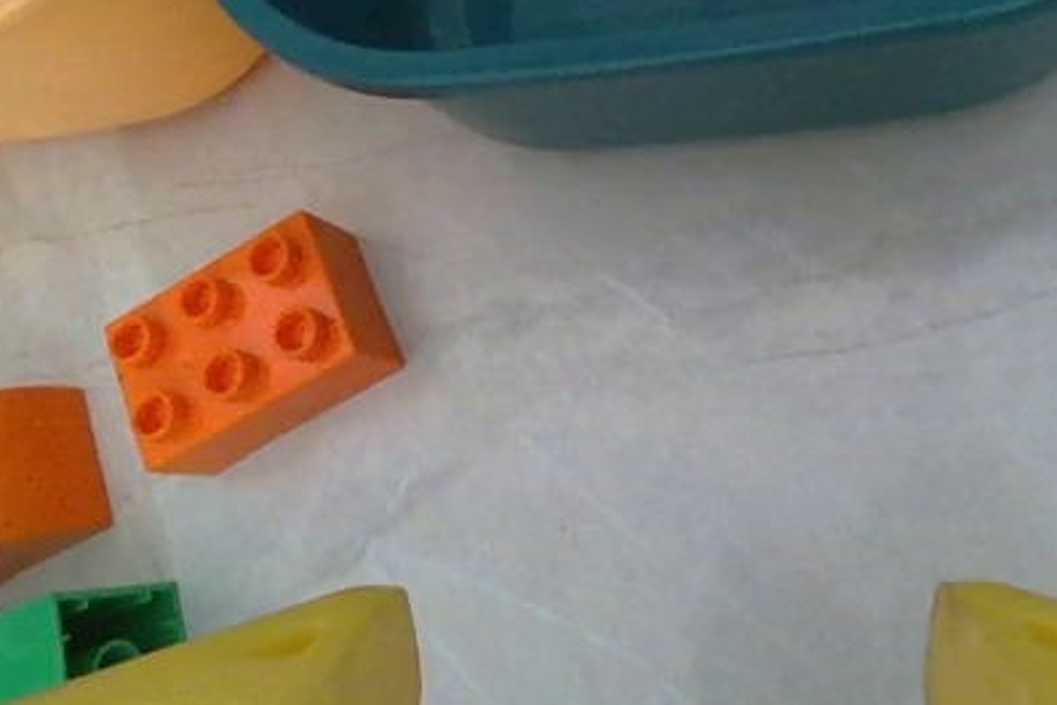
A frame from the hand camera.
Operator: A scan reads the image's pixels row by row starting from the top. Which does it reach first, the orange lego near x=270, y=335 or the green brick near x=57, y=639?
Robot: the orange lego
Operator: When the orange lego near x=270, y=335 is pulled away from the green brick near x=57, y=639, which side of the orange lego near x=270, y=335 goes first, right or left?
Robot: right
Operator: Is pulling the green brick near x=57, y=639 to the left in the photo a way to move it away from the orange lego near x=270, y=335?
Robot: yes
